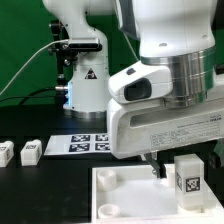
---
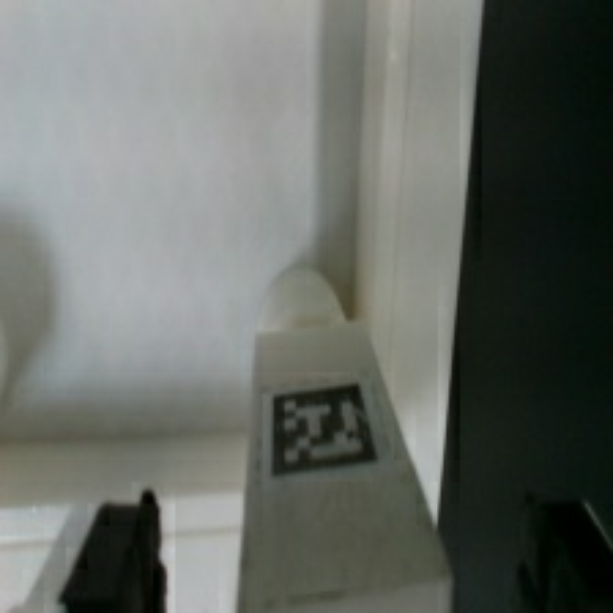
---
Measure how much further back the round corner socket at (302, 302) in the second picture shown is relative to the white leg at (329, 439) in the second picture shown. ~1.8 inches
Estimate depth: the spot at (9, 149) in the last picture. ~5.3 inches
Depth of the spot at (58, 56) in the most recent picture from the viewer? ~5.2 inches
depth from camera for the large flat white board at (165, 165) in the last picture ~5.6 inches
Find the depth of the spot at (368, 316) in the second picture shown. ~5.4 inches
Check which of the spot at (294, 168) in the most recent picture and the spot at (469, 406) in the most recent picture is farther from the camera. The spot at (469, 406) in the most recent picture
